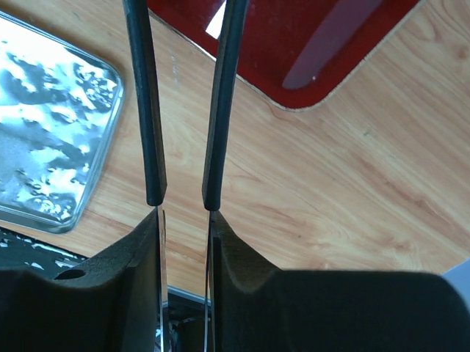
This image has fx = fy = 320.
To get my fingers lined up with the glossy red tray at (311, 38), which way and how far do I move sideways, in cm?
8.8 cm to the right.
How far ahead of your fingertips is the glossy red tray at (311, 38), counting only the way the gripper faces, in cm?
Roughly 14.4 cm.
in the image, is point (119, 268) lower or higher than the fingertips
Lower.
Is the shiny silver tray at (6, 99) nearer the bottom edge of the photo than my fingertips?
No.
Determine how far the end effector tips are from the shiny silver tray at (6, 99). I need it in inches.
Roughly 7.4 in.
